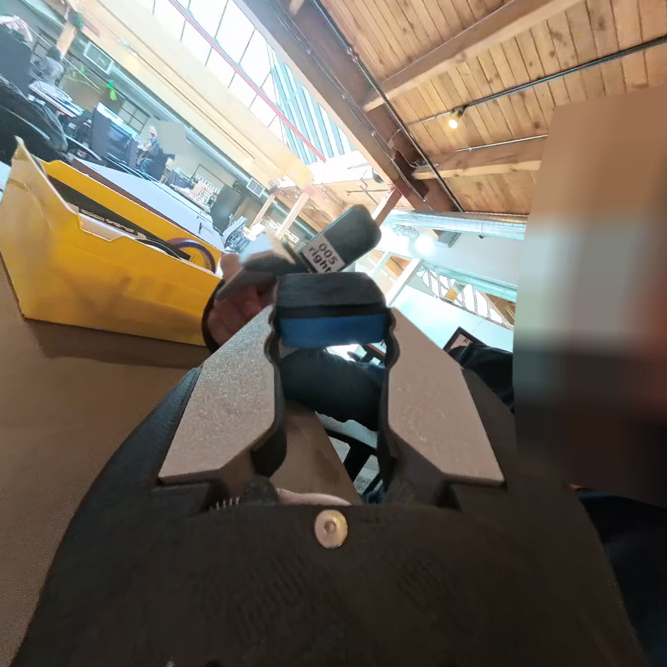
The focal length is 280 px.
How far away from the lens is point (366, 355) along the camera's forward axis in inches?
98.19

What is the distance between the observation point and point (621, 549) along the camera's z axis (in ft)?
0.82

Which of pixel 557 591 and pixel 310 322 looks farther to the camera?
pixel 310 322

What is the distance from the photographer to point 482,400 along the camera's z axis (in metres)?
0.08

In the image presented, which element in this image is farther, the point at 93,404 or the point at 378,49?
the point at 378,49

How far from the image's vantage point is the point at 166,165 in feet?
13.87

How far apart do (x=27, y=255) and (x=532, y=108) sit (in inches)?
156.11

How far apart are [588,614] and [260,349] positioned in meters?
0.09

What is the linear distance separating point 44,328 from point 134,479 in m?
0.27

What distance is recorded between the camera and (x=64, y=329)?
250 mm

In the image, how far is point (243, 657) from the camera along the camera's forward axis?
37 millimetres

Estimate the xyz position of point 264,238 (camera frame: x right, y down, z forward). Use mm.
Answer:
(-48, -66, 195)

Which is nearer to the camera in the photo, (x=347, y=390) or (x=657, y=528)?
(x=657, y=528)

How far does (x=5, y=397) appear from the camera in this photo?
6.67 inches

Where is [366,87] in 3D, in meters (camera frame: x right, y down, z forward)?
(0.445, -3.330, 3.792)

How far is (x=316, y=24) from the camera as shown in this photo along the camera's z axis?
3319mm

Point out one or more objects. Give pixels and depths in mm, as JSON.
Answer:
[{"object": "block", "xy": [328, 296], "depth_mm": 130}, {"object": "brown table", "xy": [72, 396], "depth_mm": 197}, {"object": "yellow bin", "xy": [108, 281], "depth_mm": 251}]

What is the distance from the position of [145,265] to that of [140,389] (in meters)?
0.11
